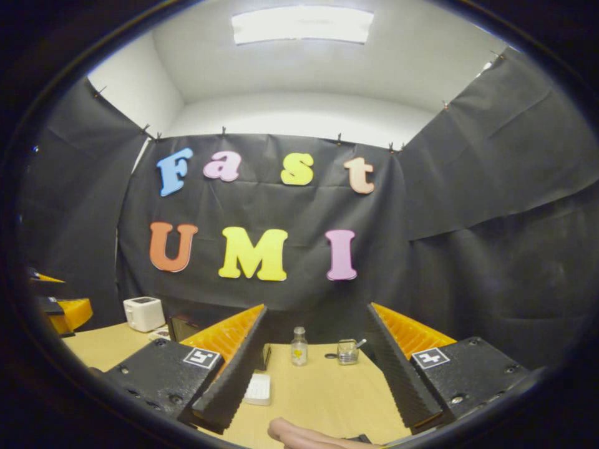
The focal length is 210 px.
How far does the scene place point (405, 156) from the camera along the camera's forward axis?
113.6 centimetres

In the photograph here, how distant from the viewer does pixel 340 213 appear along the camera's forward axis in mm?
1084

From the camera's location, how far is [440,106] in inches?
66.06

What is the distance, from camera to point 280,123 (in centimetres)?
159.5

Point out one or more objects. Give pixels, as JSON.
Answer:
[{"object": "small glass bottle", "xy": [299, 347]}, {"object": "glass cup", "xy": [345, 352]}]

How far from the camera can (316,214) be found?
106.3cm

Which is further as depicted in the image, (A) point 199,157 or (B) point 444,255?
(A) point 199,157

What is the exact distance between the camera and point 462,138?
24.40 inches

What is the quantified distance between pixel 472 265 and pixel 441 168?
1.858 ft

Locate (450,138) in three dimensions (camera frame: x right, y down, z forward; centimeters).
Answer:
(75.0, -50.8, 70.2)

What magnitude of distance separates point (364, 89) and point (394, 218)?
1.868 metres

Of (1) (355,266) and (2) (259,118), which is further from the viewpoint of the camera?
(2) (259,118)

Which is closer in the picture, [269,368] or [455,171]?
[269,368]

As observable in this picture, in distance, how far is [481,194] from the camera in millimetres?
544

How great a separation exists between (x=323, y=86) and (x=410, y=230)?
6.521 ft

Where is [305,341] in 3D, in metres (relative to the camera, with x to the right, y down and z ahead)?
(0.013, 0.480, 0.609)

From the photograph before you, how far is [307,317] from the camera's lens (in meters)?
0.906

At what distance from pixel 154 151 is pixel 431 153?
5.814 ft
